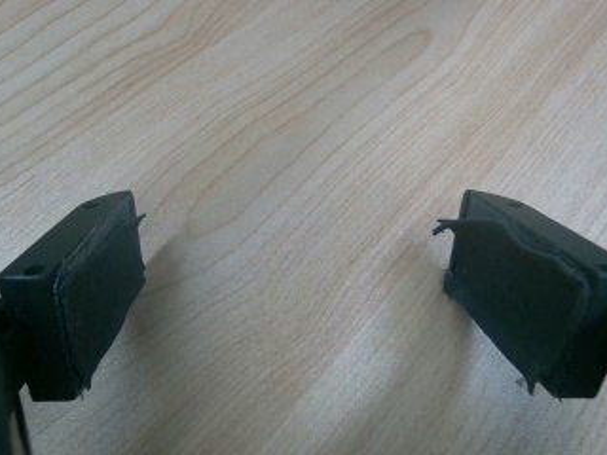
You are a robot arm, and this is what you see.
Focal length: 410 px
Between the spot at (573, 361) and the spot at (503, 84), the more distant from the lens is the spot at (503, 84).
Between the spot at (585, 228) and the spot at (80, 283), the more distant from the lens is the spot at (585, 228).
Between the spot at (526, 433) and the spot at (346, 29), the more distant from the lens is the spot at (346, 29).
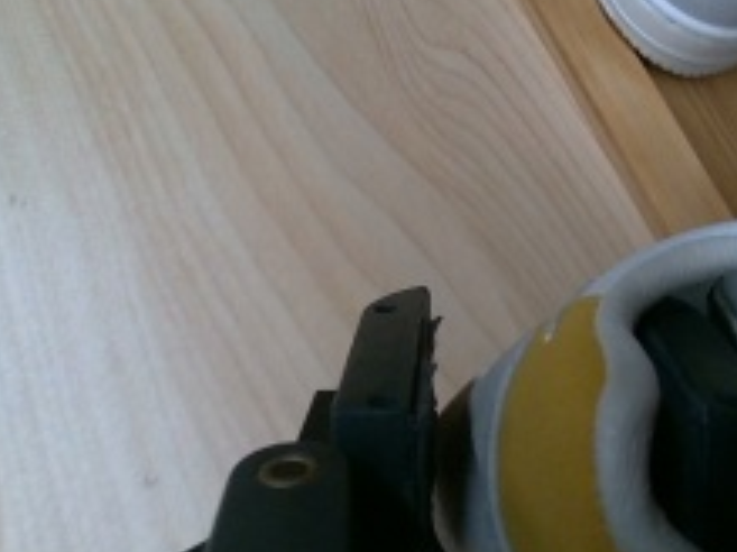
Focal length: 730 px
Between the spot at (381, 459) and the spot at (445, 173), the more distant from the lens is the spot at (445, 173).
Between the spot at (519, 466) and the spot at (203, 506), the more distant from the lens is the spot at (203, 506).
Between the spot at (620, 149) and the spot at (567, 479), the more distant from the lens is the spot at (620, 149).
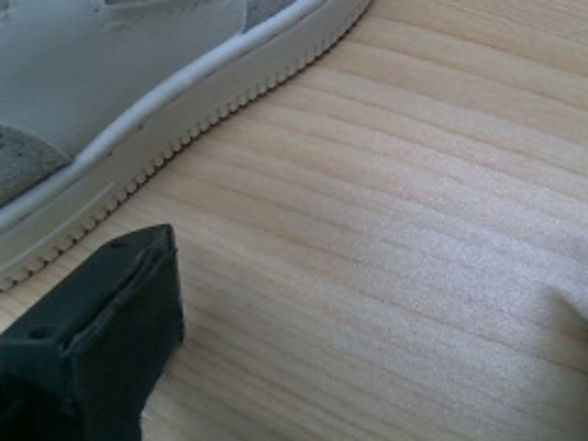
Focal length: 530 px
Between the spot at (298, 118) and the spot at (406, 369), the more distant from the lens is the spot at (298, 118).
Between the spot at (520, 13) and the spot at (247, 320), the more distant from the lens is the spot at (520, 13).
